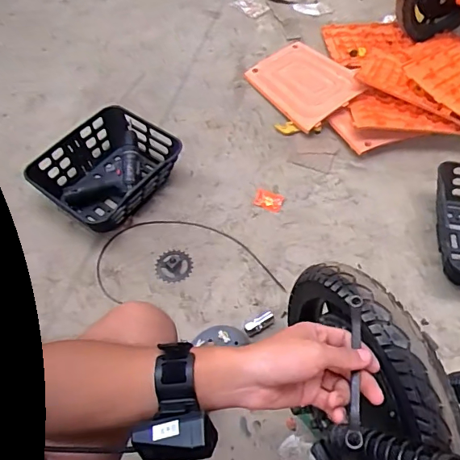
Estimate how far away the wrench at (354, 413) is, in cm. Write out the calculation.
Opposite edges: (354, 296), (353, 450)
Real size across the line of sight ≈ 14.9 cm
Size in the image = sqrt((354 - 353)^2 + (450 - 296)^2) = 154 px
Focal length ≈ 450 px
Depth = focal length * real size / size in the image = 450 * 14.9 / 154 = 43.5 cm
